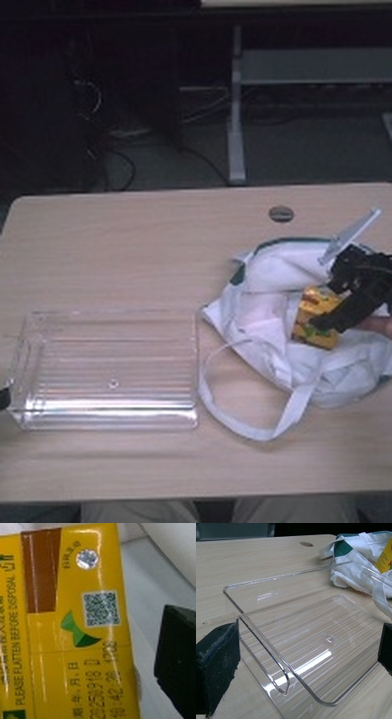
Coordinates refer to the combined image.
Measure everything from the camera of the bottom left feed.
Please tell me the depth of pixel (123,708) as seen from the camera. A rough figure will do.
94 millimetres.
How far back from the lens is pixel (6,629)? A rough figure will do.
92 millimetres.
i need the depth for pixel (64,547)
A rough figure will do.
97 millimetres.
